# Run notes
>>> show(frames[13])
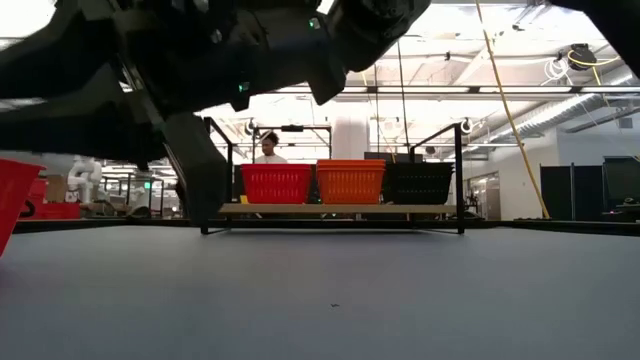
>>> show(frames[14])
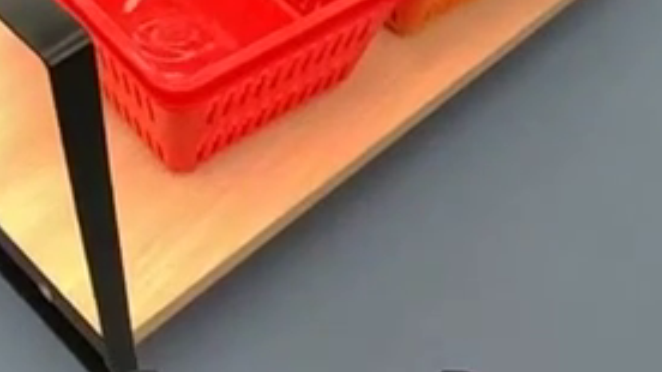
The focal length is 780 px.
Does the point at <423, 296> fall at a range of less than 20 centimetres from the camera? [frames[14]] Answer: no
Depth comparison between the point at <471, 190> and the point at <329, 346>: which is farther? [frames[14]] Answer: point at <471, 190>
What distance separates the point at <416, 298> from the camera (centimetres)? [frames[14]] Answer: 33
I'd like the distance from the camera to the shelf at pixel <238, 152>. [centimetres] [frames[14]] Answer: 30
